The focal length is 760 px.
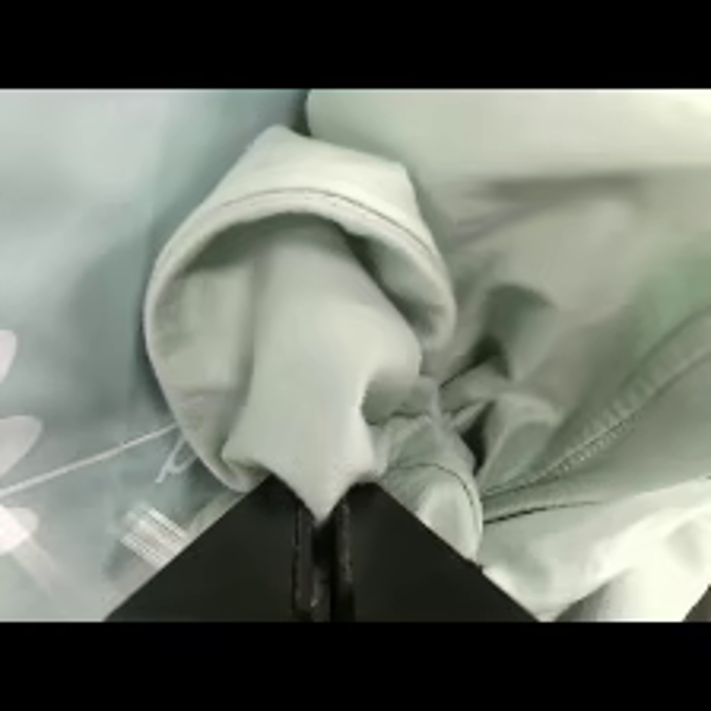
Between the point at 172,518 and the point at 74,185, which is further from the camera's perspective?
the point at 172,518

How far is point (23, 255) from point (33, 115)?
0.92 inches

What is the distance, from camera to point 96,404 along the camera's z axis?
157 mm

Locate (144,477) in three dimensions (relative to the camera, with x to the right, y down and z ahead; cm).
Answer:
(-4.3, 2.6, 17.7)

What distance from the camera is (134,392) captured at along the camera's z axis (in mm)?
164

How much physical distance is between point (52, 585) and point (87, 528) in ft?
0.046

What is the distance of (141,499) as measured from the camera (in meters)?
0.179

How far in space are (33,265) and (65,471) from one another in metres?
0.046

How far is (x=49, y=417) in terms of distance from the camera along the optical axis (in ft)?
0.486

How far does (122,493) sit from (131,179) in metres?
0.072

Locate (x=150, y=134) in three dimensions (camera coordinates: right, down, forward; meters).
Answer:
(-0.034, -0.043, 0.142)

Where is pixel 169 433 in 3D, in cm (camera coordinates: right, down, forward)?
(-3.8, 1.5, 17.9)

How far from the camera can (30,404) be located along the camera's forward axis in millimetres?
143

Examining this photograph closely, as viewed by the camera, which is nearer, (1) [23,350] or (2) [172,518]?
(1) [23,350]

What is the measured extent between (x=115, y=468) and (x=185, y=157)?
69 mm

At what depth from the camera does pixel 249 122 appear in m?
0.161

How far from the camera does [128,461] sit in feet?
0.561

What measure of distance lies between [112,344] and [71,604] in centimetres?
6.3

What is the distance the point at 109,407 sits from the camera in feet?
0.525

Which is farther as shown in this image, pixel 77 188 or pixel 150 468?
pixel 150 468

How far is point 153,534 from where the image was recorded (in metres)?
0.188
